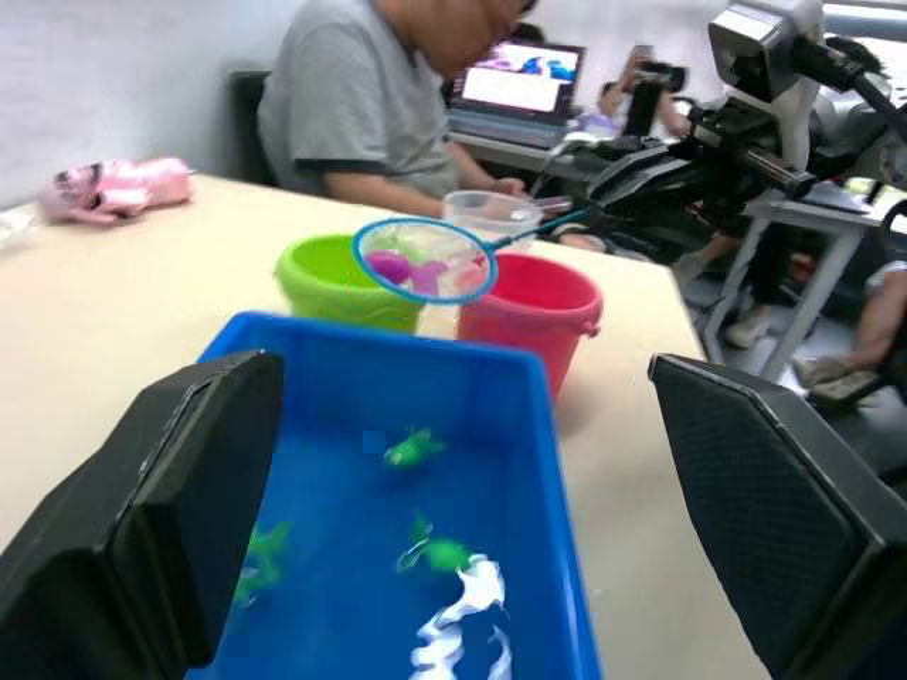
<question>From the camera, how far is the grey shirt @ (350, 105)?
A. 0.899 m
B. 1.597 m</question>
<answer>A</answer>
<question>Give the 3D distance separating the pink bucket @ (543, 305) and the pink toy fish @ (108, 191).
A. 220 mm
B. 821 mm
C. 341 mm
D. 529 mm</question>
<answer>D</answer>
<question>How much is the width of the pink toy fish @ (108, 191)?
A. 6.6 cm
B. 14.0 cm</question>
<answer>A</answer>
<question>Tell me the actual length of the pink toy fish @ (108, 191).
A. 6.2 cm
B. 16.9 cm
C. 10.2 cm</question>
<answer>B</answer>
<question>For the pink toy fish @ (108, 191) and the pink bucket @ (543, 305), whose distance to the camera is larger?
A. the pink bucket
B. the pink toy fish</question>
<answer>B</answer>
